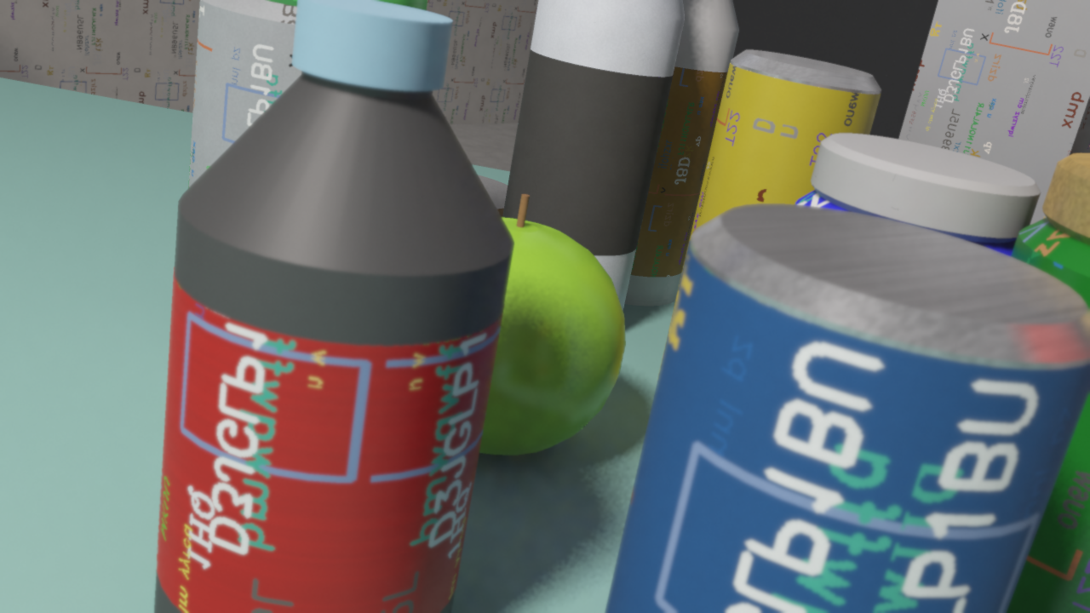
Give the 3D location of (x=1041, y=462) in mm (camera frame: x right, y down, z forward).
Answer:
(72, 23, 155)

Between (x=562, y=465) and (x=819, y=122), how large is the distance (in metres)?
0.142

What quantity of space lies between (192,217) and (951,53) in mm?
280

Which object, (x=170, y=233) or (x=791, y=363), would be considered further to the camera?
(x=170, y=233)

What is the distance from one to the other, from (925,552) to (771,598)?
0.077 ft

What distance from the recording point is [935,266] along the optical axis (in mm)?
170

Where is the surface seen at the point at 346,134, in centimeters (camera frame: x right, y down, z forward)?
(-3.7, -3.2, 19.7)

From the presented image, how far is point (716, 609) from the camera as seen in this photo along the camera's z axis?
0.542ft

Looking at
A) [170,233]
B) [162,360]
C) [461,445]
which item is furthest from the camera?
[170,233]

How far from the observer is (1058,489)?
22.8 cm

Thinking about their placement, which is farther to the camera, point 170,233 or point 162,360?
point 170,233

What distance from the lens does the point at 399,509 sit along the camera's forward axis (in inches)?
8.38

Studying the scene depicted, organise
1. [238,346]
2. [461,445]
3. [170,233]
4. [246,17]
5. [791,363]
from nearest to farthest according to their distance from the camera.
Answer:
[791,363] → [238,346] → [461,445] → [246,17] → [170,233]

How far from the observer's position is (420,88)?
20.3cm

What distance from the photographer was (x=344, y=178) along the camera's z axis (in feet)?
0.639

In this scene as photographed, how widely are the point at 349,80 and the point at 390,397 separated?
2.36 inches

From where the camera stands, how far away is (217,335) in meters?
0.199

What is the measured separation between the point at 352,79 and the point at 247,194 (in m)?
0.029

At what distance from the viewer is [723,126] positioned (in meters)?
0.372

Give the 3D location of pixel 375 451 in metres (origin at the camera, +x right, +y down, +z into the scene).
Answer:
(-0.033, 0.028, 0.205)

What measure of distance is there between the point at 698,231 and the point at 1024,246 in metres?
0.105

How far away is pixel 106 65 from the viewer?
3.147 meters
